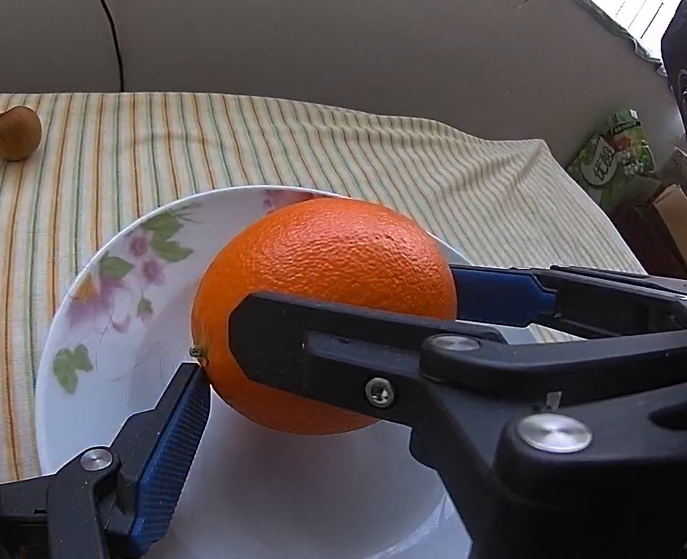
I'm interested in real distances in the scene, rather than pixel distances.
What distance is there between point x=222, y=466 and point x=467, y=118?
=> 0.555 m
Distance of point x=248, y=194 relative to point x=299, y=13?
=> 0.290 m
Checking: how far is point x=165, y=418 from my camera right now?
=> 0.086 m
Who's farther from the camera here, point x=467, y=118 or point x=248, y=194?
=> Point x=467, y=118
